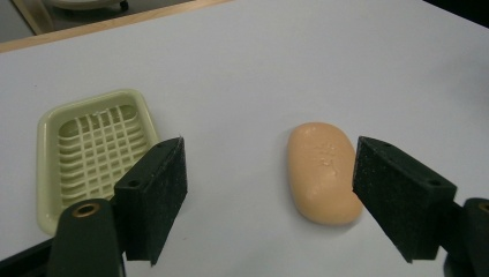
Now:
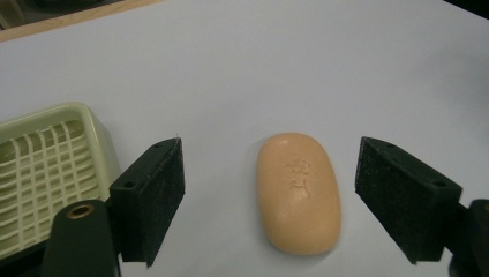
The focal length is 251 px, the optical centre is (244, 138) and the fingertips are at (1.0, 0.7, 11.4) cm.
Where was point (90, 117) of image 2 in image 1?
[143, 102]
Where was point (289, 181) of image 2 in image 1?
[318, 160]
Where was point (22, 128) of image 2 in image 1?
[84, 109]
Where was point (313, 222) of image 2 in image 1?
[340, 194]
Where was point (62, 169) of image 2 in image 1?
[119, 144]
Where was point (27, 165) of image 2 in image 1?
[89, 140]
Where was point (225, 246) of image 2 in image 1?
[259, 216]
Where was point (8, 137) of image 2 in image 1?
[73, 116]
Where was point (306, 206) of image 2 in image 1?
[333, 181]
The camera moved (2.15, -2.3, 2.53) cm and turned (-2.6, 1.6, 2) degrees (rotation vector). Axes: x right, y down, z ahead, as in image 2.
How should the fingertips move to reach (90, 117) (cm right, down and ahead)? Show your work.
Same point in image 1: (143, 102)
Lens distortion: small
With the camera's turn undone = (143, 102) rotated by (2.6, -1.6, -2) degrees = (133, 94)
Shift in x = 133 - 90 = 43 px
Pixels from centre = 133 - 244 = -111 px
Depth = (focal length * move right - pixels from centre * move ahead) / shift = (251 * 2.15 - (-111) * 2.53) / 43 = (539.65 - (-280.83)) / 43 = 820.48 / 43 = 19.1 cm
Right of the camera = (x - centre x) * depth / focal length = (90 - 244) * 19.1 / 251 = -11.7 cm
Down from the camera = (y - centre y) * depth / focal length = (117 - 138) * 19.1 / 251 = -1.6 cm
From the fingertips = (right, down, depth) - fingertips = (-11.7, -1.6, 19.1) - (1.0, 0.7, 11.4) = (-12.7, -2.3, 7.7) cm
Would the fingertips close on that exact spot? no
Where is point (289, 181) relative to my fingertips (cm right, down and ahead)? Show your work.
Same point in image 1: (318, 160)
Lens distortion: small
With the camera's turn undone = (318, 160) rotated by (2.6, -1.6, -2) degrees = (311, 146)
Shift in y = 146 - 181 = -35 px
Pixels from centre = 146 - 138 = 8 px
Depth = (focal length * move down - pixels from centre * move ahead) / shift = (251 * (-2.3) - 8 * 2.53) / (-35) = (-577.3 - 20.24) / (-35) = -597.54 / (-35) = 17.1 cm
Right of the camera = (x - centre x) * depth / focal length = (289 - 244) * 17.1 / 251 = 3.1 cm
Down from the camera = (y - centre y) * depth / focal length = (181 - 138) * 17.1 / 251 = 2.9 cm
From the fingertips = (right, down, depth) - fingertips = (3.1, 2.9, 17.1) - (1.0, 0.7, 11.4) = (2.1, 2.2, 5.7) cm
Would the fingertips close on that exact spot? no
